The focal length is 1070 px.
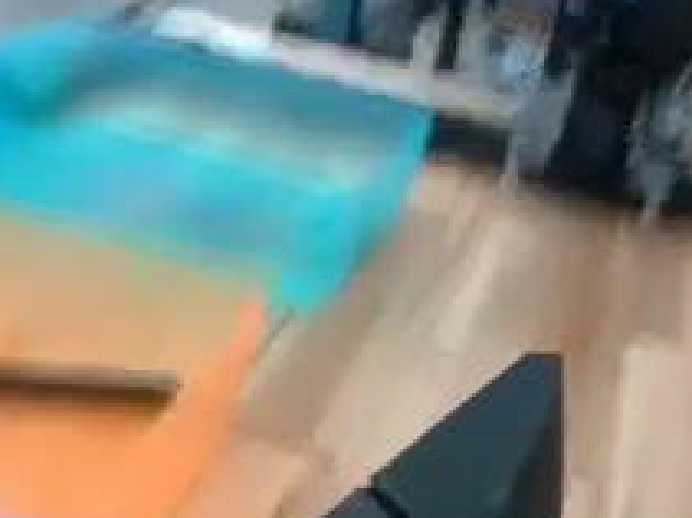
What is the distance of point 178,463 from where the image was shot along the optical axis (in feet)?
1.486

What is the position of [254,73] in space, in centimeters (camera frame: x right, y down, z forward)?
(-6.0, -13.0, 77.7)

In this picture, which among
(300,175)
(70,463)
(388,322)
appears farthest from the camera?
(300,175)

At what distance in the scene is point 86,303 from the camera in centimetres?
50.9

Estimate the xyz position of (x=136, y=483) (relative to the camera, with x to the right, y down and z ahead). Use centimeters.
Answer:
(-7.8, 8.7, 44.6)

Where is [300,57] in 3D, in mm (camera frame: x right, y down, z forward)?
(-37, -181, 983)

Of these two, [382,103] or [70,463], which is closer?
[70,463]

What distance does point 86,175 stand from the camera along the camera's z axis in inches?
25.28

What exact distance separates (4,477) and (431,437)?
38.8 cm

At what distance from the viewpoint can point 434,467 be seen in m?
0.079

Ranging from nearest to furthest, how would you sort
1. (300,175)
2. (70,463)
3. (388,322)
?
1. (70,463)
2. (388,322)
3. (300,175)

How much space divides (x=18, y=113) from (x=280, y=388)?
31.0cm

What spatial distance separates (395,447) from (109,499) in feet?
0.398

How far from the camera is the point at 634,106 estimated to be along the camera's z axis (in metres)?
0.775

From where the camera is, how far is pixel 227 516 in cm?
43.8

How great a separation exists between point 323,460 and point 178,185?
0.276 m

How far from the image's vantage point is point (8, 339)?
1.716 ft

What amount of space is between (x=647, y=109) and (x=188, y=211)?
352 millimetres

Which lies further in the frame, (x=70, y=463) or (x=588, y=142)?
(x=588, y=142)

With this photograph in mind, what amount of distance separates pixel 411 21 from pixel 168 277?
68.43 inches

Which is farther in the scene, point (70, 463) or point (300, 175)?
point (300, 175)

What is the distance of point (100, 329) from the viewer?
1.679 feet

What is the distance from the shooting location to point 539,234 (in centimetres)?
72.2
